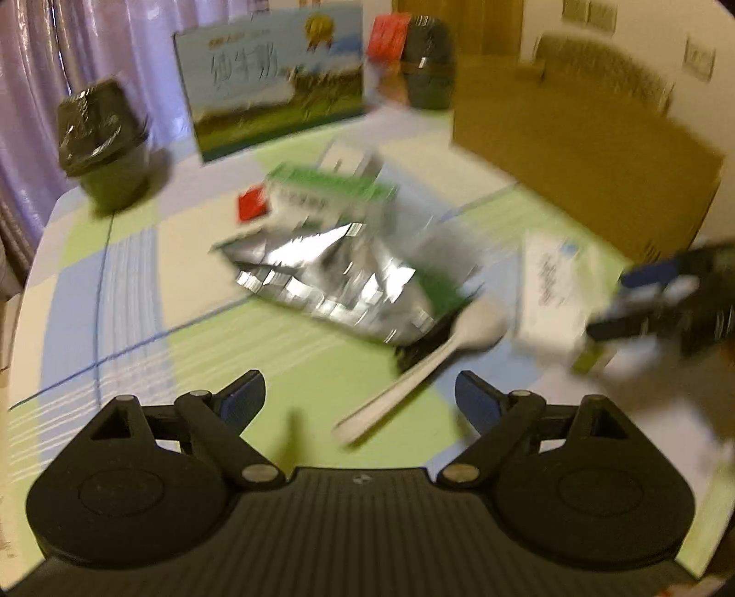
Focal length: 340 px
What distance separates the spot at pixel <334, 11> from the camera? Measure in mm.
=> 365
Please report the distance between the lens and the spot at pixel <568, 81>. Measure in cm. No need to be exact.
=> 39
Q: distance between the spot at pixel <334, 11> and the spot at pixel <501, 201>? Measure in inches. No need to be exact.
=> 14
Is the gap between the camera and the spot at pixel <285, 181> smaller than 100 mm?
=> no
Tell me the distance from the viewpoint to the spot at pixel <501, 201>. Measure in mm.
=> 344
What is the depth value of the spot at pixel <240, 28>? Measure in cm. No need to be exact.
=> 32
